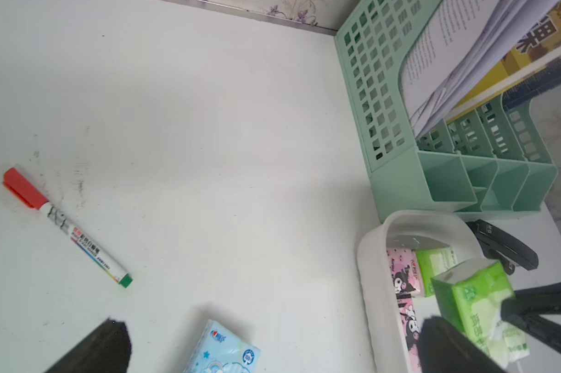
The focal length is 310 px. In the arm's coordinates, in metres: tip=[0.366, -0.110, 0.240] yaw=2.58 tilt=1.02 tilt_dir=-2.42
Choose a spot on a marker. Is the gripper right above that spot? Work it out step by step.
Marker: at (16, 182)
Going straight down, the gripper lands at: (172, 334)
Error right in the image ~ -0.150 m
Error up in the image ~ 0.112 m
Image right, in the arm's axes = (cos(yaw), sin(yaw)) = (cos(2.58), sin(2.58)) = (-0.846, 0.533)
Image up, in the arm's axes = (-sin(yaw), cos(yaw)) = (-0.533, -0.846)
Move = error right * image right + error up * image up = -0.150 * (-0.846, 0.533) + 0.112 * (-0.533, -0.846) = (0.067, -0.175) m
New position = tip + move = (0.366, -0.110) + (0.067, -0.175) = (0.433, -0.285) m
Distance to move = sqrt(0.067**2 + (-0.175)**2) = 0.187 m
Lined up (within 0.02 m)? 0.187 >= 0.02, so no
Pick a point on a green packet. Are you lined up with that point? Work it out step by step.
Green packet: at (472, 289)
Going straight down, the gripper lands at: (172, 334)
Error right in the image ~ 0.195 m
Error up in the image ~ 0.027 m
Image right, in the arm's axes = (cos(yaw), sin(yaw)) = (cos(2.58), sin(2.58)) = (-0.846, 0.533)
Image up, in the arm's axes = (-sin(yaw), cos(yaw)) = (-0.533, -0.846)
Move = error right * image right + error up * image up = 0.195 * (-0.846, 0.533) + 0.027 * (-0.533, -0.846) = (-0.179, 0.081) m
New position = tip + move = (0.366, -0.110) + (-0.179, 0.081) = (0.187, -0.029) m
Distance to move = sqrt((-0.179)**2 + 0.081**2) = 0.196 m
Lined up (within 0.02 m)? 0.196 >= 0.02, so no
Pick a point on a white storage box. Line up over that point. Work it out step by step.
White storage box: at (414, 229)
Going straight down, the gripper lands at: (172, 334)
Error right in the image ~ 0.283 m
Error up in the image ~ 0.111 m
Image right, in the arm's axes = (cos(yaw), sin(yaw)) = (cos(2.58), sin(2.58)) = (-0.846, 0.533)
Image up, in the arm's axes = (-sin(yaw), cos(yaw)) = (-0.533, -0.846)
Move = error right * image right + error up * image up = 0.283 * (-0.846, 0.533) + 0.111 * (-0.533, -0.846) = (-0.299, 0.057) m
New position = tip + move = (0.366, -0.110) + (-0.299, 0.057) = (0.067, -0.053) m
Distance to move = sqrt((-0.299)**2 + 0.057**2) = 0.304 m
Lined up already (within 0.02 m)? 0.304 >= 0.02, so no
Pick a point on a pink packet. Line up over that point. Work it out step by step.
Pink packet: at (402, 258)
Going straight down, the gripper lands at: (172, 334)
Error right in the image ~ 0.256 m
Error up in the image ~ 0.075 m
Image right, in the arm's axes = (cos(yaw), sin(yaw)) = (cos(2.58), sin(2.58)) = (-0.846, 0.533)
Image up, in the arm's axes = (-sin(yaw), cos(yaw)) = (-0.533, -0.846)
Move = error right * image right + error up * image up = 0.256 * (-0.846, 0.533) + 0.075 * (-0.533, -0.846) = (-0.257, 0.073) m
New position = tip + move = (0.366, -0.110) + (-0.257, 0.073) = (0.109, -0.037) m
Distance to move = sqrt((-0.257)**2 + 0.073**2) = 0.267 m
Lined up already (within 0.02 m)? 0.267 >= 0.02, so no
